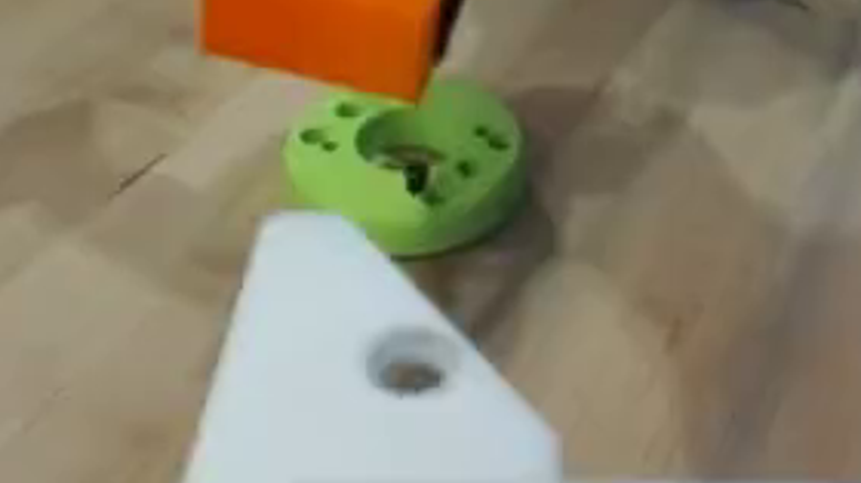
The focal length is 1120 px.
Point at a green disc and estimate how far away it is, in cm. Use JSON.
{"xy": [410, 167], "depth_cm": 39.8}
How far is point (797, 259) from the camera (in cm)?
40.2
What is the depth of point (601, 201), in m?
0.422
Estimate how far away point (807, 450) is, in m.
0.336
